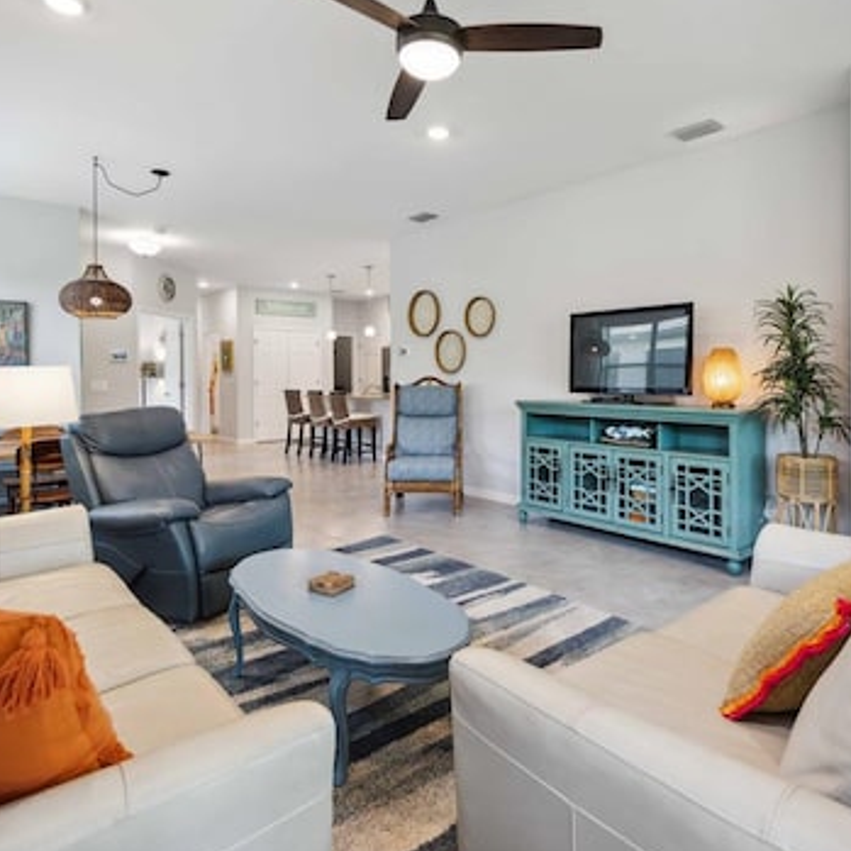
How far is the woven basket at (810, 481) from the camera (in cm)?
342.8
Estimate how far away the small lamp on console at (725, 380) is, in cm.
390.8
